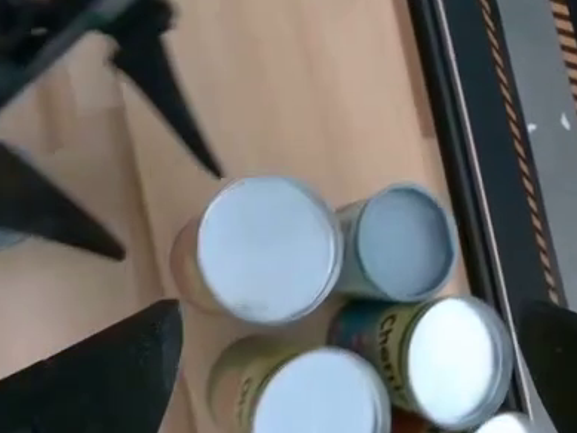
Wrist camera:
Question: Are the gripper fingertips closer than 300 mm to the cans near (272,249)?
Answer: yes

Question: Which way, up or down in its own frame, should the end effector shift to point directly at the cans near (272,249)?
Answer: down

